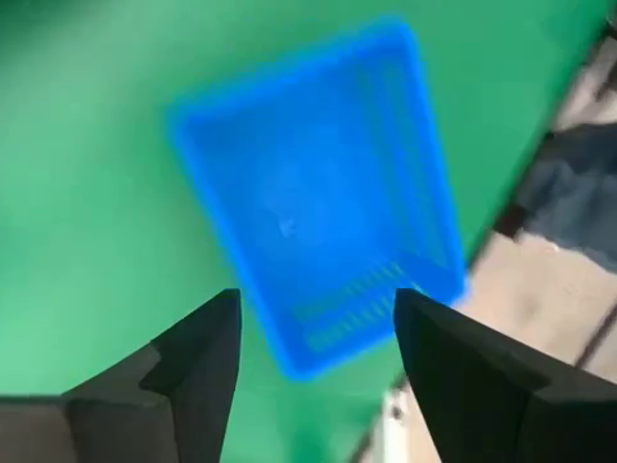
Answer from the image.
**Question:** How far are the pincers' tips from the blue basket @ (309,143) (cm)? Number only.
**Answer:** 15.7

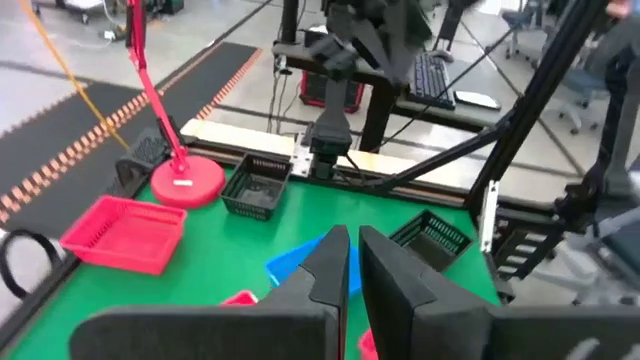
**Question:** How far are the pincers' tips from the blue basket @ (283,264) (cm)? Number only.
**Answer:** 44.4

